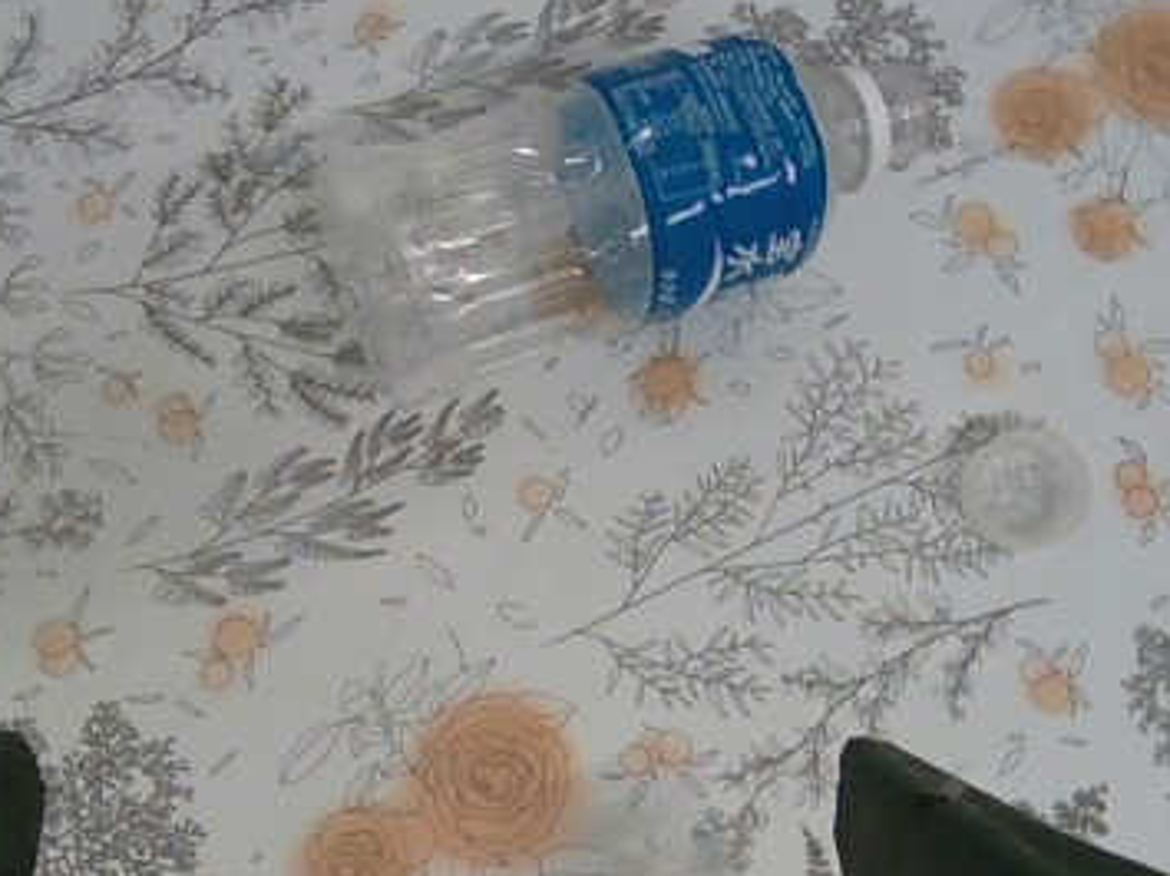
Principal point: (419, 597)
I need the 3D location of the blue-labelled bottle in the camera's coordinate frame (x forward, y left, z up). What is it in cm?
(31.6, -4.8, 10.0)
